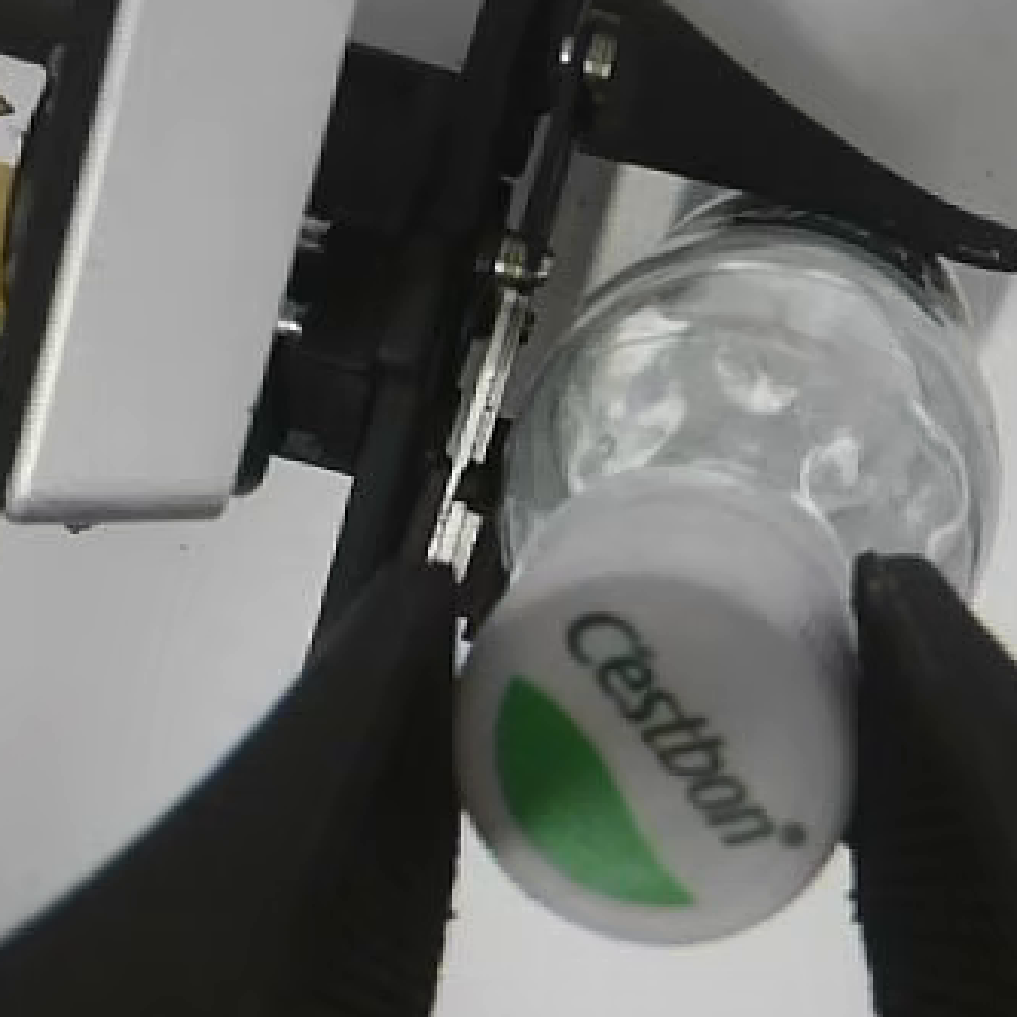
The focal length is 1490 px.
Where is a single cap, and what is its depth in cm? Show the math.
Position in the image: (655, 740)
Opposite edges: (655, 471), (655, 945)
Size in pixels = 945 - 471 = 474 px
Physical size ~ 3.7 cm
Depth = focal length * physical size / size in pixels = 1490 * 3.7 / 474 = 11.6 cm
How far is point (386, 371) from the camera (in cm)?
21.9
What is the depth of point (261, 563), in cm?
32.0
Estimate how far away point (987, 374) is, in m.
0.28
